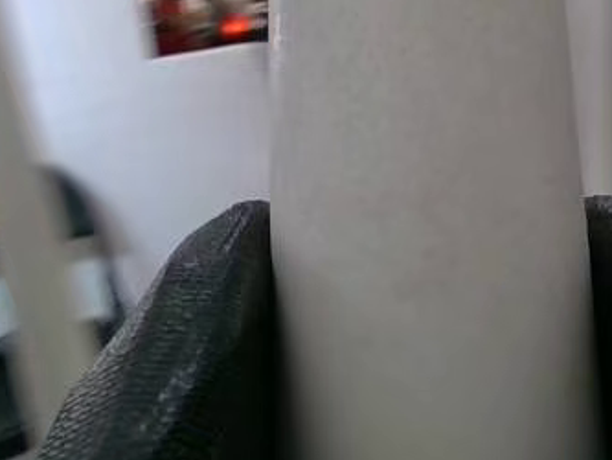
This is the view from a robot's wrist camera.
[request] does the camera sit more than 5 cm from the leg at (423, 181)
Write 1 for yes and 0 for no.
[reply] 1
